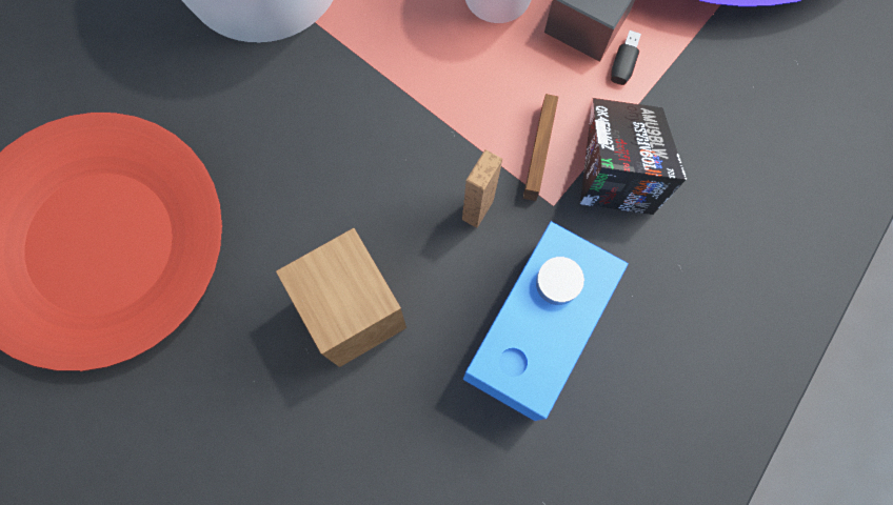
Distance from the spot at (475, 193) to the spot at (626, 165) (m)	0.088
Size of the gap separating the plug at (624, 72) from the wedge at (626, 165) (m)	0.011
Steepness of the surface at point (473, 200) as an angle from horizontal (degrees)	90
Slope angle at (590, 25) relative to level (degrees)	90
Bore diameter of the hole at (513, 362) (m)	0.016
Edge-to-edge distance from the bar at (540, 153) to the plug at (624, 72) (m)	0.043
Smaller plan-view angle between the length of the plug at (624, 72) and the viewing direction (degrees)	18
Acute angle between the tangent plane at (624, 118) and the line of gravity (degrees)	48
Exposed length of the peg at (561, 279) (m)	0.012
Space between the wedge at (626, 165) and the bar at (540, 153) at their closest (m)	0.024
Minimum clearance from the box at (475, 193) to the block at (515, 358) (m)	0.040
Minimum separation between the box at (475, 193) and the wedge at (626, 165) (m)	0.057
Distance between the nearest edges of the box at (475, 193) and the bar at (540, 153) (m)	0.019
